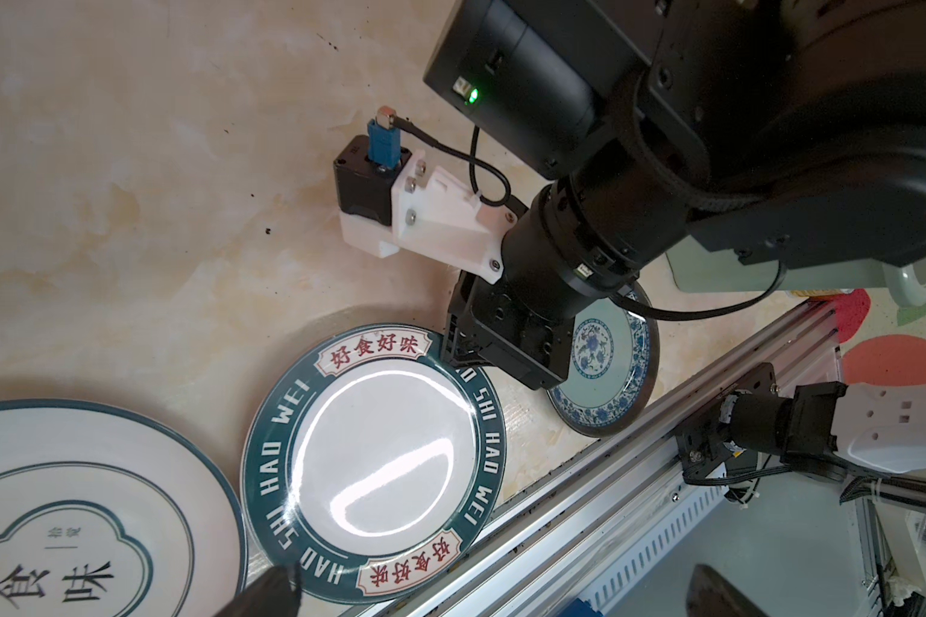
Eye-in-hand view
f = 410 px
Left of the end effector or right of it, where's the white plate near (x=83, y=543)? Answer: left
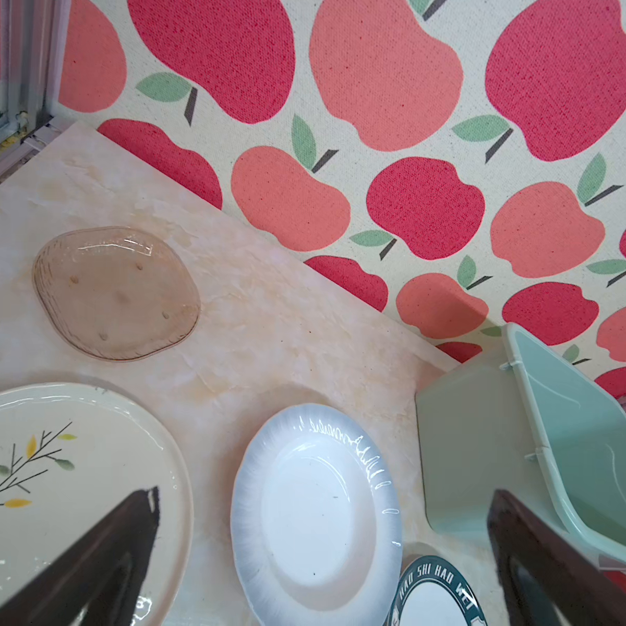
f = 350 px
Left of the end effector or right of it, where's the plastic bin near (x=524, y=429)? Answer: right
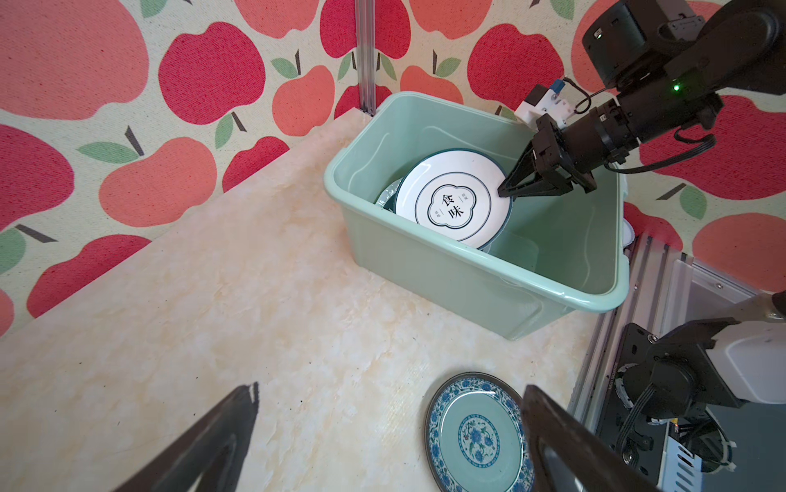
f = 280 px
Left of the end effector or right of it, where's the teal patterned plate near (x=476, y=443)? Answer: right
